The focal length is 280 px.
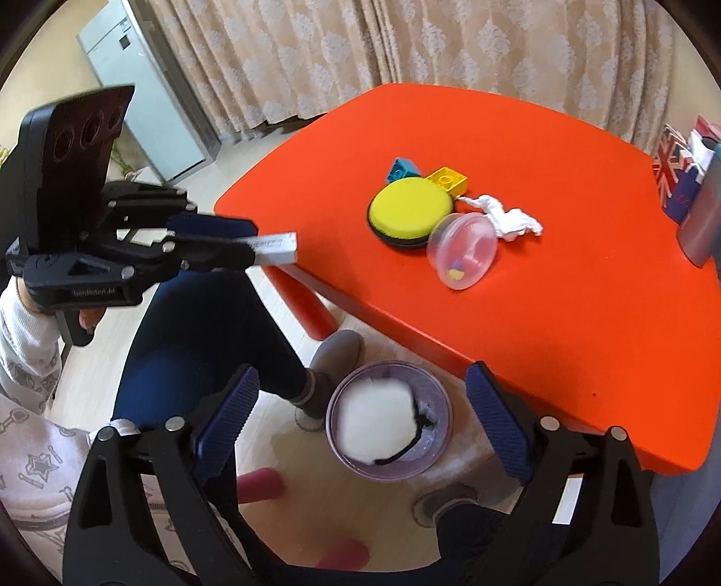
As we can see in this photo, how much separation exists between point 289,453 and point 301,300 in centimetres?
39.0

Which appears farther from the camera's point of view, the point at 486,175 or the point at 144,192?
the point at 486,175

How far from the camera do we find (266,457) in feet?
1.968

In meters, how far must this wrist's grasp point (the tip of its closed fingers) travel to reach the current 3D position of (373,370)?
0.370

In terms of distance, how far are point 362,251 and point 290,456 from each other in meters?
0.588

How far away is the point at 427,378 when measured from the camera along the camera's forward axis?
1.569 feet

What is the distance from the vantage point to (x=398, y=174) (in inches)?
10.91

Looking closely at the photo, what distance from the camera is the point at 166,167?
1.609 m

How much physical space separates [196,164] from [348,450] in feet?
7.170

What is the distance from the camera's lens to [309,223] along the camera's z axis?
11.71 inches

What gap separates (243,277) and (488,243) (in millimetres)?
278

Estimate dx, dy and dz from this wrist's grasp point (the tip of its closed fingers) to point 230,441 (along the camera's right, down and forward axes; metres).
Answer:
(-0.046, 0.016, -0.050)

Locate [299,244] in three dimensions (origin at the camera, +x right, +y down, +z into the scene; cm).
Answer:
(-6.3, -5.0, 28.3)

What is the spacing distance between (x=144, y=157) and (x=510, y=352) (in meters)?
2.430

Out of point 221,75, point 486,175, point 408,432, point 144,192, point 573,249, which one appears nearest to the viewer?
point 144,192

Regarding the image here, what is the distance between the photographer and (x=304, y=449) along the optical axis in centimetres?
59.6

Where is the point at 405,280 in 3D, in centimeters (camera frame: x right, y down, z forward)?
(3.8, -0.9, 23.0)

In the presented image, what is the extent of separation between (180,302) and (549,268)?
376 millimetres

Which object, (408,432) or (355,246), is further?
(408,432)

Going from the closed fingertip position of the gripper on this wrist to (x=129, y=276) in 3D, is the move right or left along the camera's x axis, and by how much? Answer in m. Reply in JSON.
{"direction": "left", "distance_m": 0.107}

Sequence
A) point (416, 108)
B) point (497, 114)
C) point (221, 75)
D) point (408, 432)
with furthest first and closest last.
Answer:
point (221, 75) > point (408, 432) > point (416, 108) > point (497, 114)

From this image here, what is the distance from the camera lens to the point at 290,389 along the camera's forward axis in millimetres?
474

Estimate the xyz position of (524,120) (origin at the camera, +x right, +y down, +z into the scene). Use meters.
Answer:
(0.278, -0.290, 0.342)

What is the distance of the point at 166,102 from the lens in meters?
1.204

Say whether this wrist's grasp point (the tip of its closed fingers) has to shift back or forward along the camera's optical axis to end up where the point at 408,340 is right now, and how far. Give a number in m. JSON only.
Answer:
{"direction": "forward", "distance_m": 0.091}

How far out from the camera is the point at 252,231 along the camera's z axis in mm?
163

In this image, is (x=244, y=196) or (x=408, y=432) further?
(x=408, y=432)
